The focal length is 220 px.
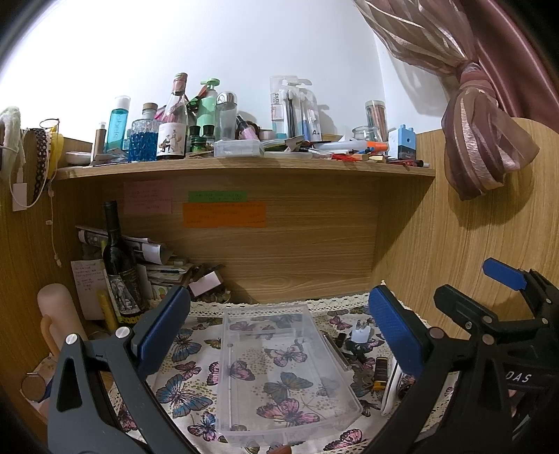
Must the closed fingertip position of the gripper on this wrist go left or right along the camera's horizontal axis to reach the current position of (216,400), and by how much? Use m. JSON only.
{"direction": "left", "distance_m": 0.094}

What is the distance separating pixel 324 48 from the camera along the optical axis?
1.556 ft

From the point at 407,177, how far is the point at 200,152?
440mm

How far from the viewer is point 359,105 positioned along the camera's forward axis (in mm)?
528

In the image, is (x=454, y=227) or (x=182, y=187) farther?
(x=182, y=187)

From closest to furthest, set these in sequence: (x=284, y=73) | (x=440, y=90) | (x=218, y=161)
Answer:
(x=218, y=161)
(x=440, y=90)
(x=284, y=73)

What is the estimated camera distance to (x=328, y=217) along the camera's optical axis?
0.555 m

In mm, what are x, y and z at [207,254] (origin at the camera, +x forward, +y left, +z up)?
(525, 185, -74)

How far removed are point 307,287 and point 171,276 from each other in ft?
1.185

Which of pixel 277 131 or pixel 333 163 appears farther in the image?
pixel 277 131

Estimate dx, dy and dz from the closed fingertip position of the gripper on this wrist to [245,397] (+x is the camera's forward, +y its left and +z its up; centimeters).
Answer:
(11.6, 5.1, -22.5)

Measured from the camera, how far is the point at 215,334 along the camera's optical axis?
0.395 metres

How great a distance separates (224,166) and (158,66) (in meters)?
0.480

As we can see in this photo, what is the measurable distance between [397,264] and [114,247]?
63.0 centimetres

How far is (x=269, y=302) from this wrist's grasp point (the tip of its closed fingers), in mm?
476

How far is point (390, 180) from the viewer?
0.500m

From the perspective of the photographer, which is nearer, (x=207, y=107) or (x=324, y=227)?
(x=207, y=107)

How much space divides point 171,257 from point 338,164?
441mm

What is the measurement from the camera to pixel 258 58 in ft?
1.500

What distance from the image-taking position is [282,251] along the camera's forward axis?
555mm

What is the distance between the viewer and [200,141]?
32.8 centimetres

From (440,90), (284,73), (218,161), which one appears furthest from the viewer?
(284,73)

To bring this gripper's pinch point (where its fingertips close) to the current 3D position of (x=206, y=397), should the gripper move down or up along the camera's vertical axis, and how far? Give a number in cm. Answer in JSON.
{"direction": "down", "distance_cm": 22.5}

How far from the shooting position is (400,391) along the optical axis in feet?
0.747

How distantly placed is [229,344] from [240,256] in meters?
0.232

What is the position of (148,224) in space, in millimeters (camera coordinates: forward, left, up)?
(484, 339, 4)

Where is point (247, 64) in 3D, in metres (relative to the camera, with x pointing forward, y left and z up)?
(0.457, 0.086, 0.439)
